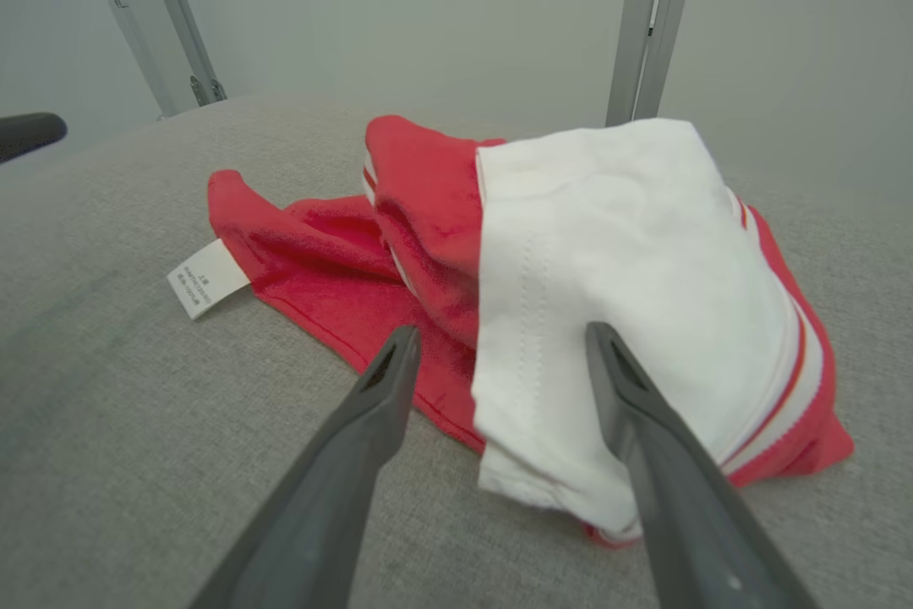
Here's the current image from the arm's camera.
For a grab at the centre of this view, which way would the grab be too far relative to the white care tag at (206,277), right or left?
Right.

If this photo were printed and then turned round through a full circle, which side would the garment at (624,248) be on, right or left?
Right.

